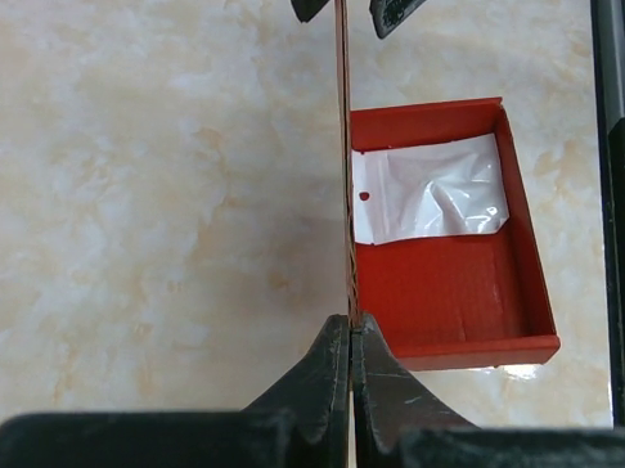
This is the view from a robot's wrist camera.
Where along the depth axis is the tray seen at <457, 300>, counting from the camera?
(A) 0.155 meters
(B) 0.222 meters
(C) 0.075 meters
(D) 0.108 meters
Answer:
(B)
Can you tell how far the surface at <220, 379> is from the camera?
(A) 0.539 meters
(B) 0.380 meters
(C) 0.189 meters
(D) 0.268 meters
Answer:
(D)
Depth comparison between the surface at <100, 149> and the surface at <199, 44>: which is farther?
(A) the surface at <199, 44>
(B) the surface at <100, 149>
Answer:
(A)
